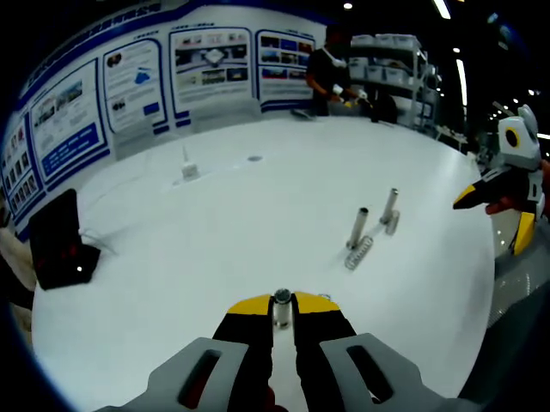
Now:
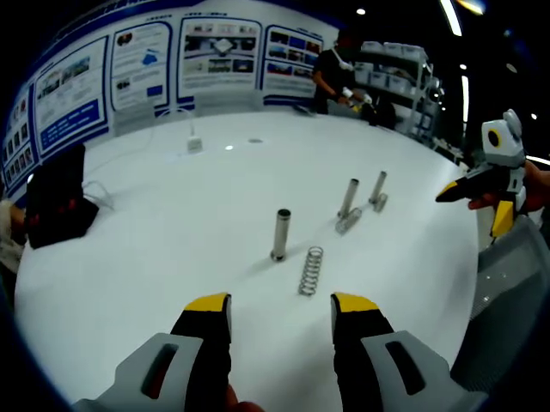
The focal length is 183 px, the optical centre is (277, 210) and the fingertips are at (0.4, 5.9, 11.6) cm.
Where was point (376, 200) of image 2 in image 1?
[389, 219]
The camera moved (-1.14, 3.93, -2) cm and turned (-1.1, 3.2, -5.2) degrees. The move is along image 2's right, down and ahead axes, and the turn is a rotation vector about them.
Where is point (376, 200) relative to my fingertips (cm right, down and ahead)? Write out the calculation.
In image 1: (389, 219)
Lens distortion: too large to triangulate
Depth by eye ≈ 27.9 cm
Right of the camera ≈ 16.9 cm
Down from the camera ≈ -1.7 cm
Offset = (right, down, depth) - fingertips = (16.9, -1.7, 27.9) - (0.4, 5.9, 11.6) = (16.5, -7.6, 16.3) cm
Is that point where the fingertips would close? no
